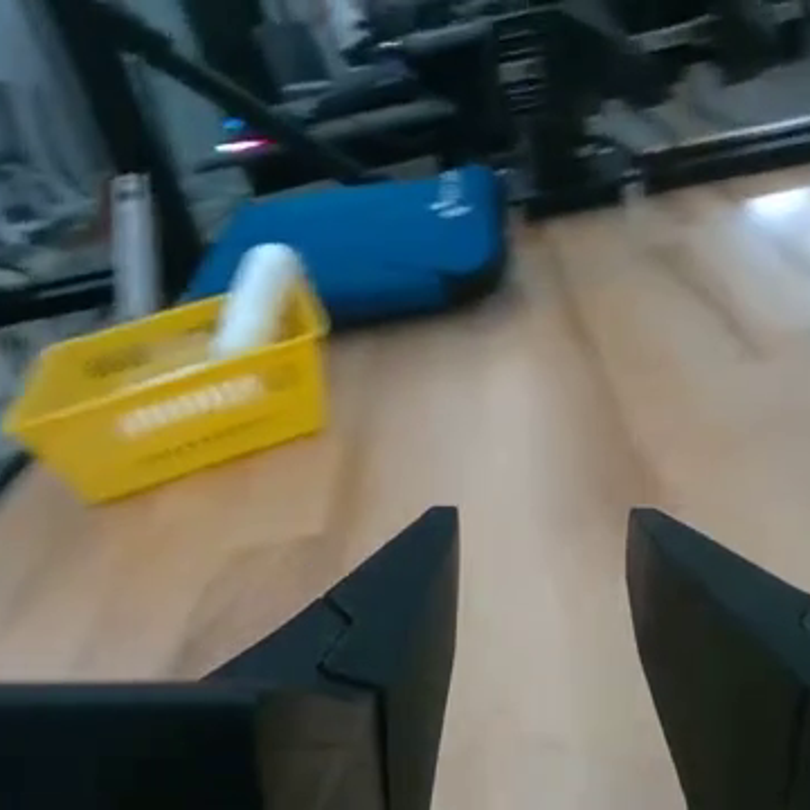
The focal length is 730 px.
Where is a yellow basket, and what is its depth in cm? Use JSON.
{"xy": [178, 385], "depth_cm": 34.8}
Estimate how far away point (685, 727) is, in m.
0.09
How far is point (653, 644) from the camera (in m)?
0.10
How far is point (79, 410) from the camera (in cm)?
33.6
